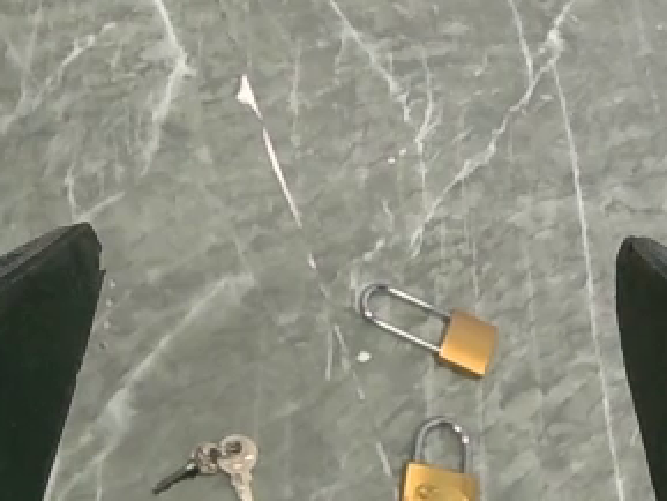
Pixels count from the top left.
closest to lens, the long shackle located at column 439, row 331 or the point at column 640, row 72 = long shackle located at column 439, row 331
nearer the camera, the point at column 169, row 391 or the point at column 508, row 310 = point at column 169, row 391
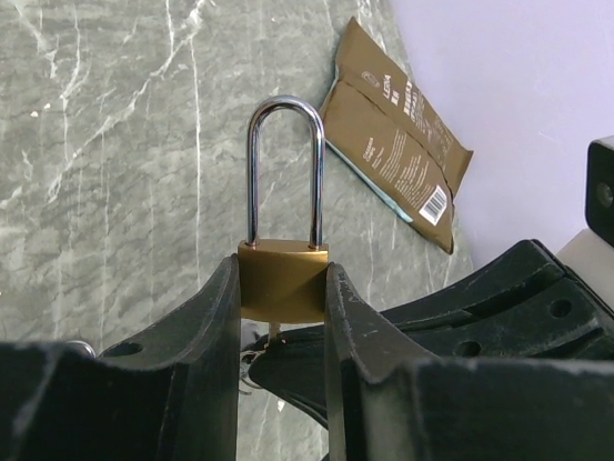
closest to lens, the brass padlock located at column 282, row 273 or the point at column 257, row 88 = brass padlock located at column 282, row 273
nearer the camera, the point at column 160, row 133 or the point at column 293, row 309 = point at column 293, row 309
